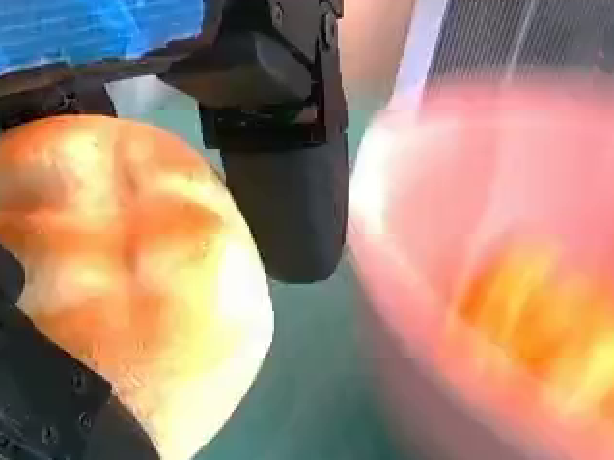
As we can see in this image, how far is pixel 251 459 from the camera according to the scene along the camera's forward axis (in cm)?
28.8

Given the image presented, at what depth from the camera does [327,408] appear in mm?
314

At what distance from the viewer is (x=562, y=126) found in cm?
32.9

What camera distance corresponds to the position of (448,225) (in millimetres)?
319

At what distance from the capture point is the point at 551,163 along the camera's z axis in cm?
33.2

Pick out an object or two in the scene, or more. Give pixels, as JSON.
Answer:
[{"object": "bun", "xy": [111, 290]}, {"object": "blurred bowl", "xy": [597, 375]}]

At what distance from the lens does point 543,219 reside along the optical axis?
33.8 cm

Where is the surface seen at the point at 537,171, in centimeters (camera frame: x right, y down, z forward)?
(9.6, -2.5, 33.3)

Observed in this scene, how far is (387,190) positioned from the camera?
281 mm

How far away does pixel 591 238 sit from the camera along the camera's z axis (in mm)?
338
